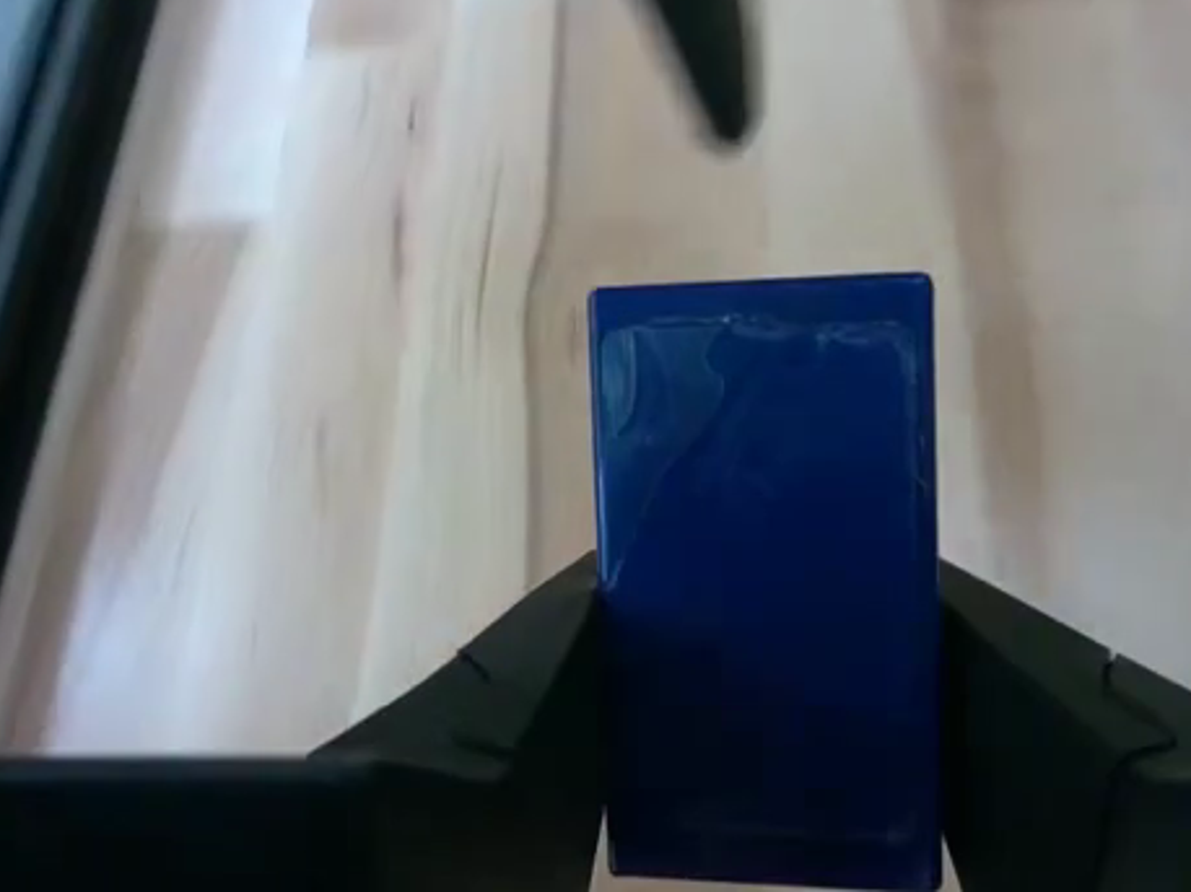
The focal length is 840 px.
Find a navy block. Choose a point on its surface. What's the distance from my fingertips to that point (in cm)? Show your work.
Where the fingertips would meet: pixel (765, 580), depth ≈ 11.0 cm
Navy block: pixel (764, 569), depth ≈ 8.2 cm
Ahead = object depth - fingertip depth = 8.2 - 11.0 = -2.8 cm
Right of the fingertips ≈ -0.3 cm
Down from the fingertips ≈ -0.6 cm
Total distance = √(ahead² + right² + down²) = √((-2.8)² + (-0.3)² + (-0.6)²) = 2.9 cm
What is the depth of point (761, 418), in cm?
8.2
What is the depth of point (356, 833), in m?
0.04
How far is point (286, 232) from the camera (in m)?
0.22
